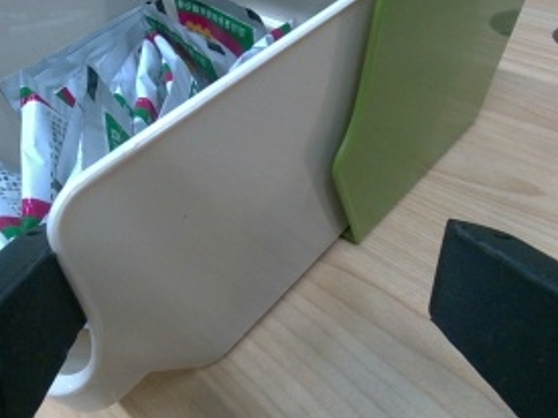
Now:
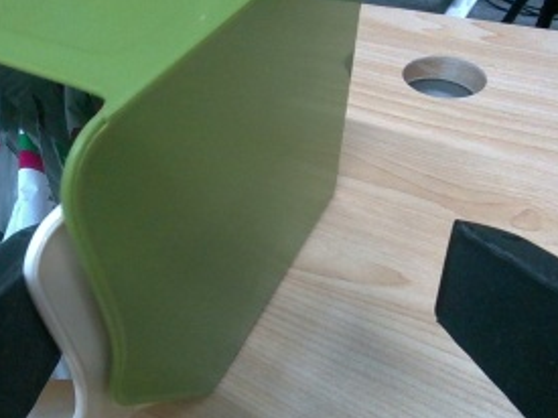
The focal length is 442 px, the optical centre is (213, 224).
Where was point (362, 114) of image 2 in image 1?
[510, 65]
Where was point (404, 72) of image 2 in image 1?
[554, 33]
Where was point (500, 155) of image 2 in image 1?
out of view
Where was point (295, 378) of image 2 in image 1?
[432, 246]
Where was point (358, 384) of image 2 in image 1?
hidden
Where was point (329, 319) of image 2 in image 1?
[466, 210]
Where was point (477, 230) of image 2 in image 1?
on the gripper
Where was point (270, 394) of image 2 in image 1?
[410, 253]
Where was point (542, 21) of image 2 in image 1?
out of view
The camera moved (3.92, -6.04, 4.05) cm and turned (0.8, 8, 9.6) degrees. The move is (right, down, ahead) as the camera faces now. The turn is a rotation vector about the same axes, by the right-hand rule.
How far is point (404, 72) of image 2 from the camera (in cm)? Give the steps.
Match in image 1: (554, 33)
Lens distortion: small
With the camera's turn undone = (554, 33) rotated by (-0.8, -8, -9.6) degrees = (432, 12)
Parallax in y = 12 - 72 = -60 px
Pixels from centre = 12 - 224 = -212 px
Depth = (focal length × move down - pixels from centre × move ahead) / parallax = (442 × (-6.04) - (-212) × 4.05) / (-60) = (-2669.68 - (-858.6)) / (-60) = -1811.08 / (-60) = 30.2 cm
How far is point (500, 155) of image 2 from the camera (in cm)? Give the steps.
Match in image 1: out of view, so can't triangulate
Estimated depth ≈ 23.3 cm
